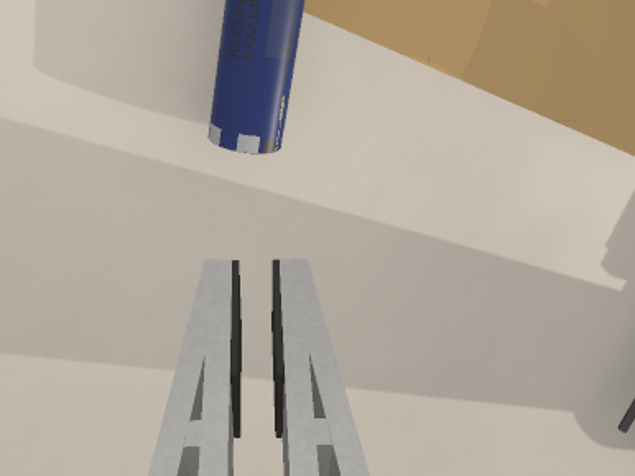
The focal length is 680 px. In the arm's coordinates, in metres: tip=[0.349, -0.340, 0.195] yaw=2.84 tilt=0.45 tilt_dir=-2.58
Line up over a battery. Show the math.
Battery: pixel (264, 9)
Where the gripper would land: (149, 114)
Offset right in the picture ~ 0.027 m
Offset up in the picture ~ 0.030 m
Picture right, in the arm's axes = (cos(yaw), sin(yaw)) = (cos(2.84), sin(2.84)) = (-0.955, 0.297)
Picture up, in the arm's axes = (-sin(yaw), cos(yaw)) = (-0.297, -0.955)
Move = offset right * picture right + offset up * picture up = 0.027 * (-0.955, 0.297) + 0.030 * (-0.297, -0.955) = (-0.035, -0.021) m
Target = tip + move = (0.349, -0.340) + (-0.035, -0.021) = (0.314, -0.361) m
Length of the move = sqrt((-0.035)**2 + (-0.021)**2) = 0.041 m
Lined up to begin with (within 0.02 m)? 0.041 >= 0.02, so no
